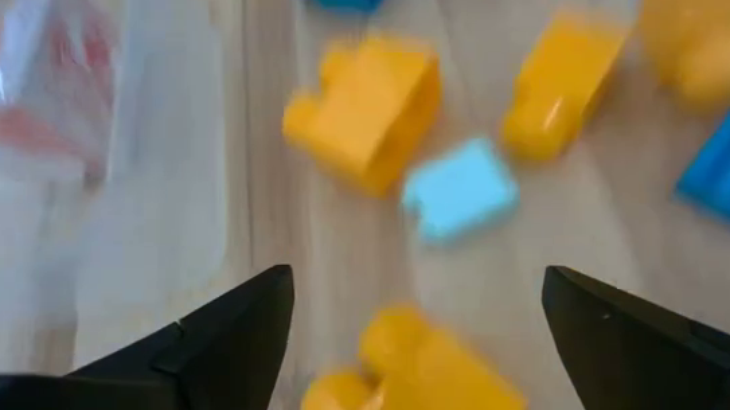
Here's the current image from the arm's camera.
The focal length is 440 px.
Is the camera closer to the orange brick @ (408, 389) than to pixel (217, 338)?
(A) Yes
(B) No
Answer: B
Is the camera closer to pixel (18, 288) than to pixel (334, 66)?
(A) Yes
(B) No
Answer: B
Is the camera closer to pixel (45, 262) than to pixel (502, 245)?
(A) No
(B) Yes
Answer: A
Work out how far pixel (605, 265) is from the camera's viewpoint.
(A) 104 mm
(B) 171 mm
Answer: B
In this picture, how far from the camera is pixel (382, 98)?
(A) 371 mm
(B) 102 mm
(C) 54 mm
(D) 195 mm
Answer: D
How far is it from pixel (382, 98) over to the orange brick @ (408, 389)?
(A) 211 mm
(B) 371 mm
(C) 120 mm
(D) 69 mm
Answer: C
Calculate the distance from pixel (605, 265) to pixel (334, 66).
(A) 334 mm
(B) 153 mm
Answer: B
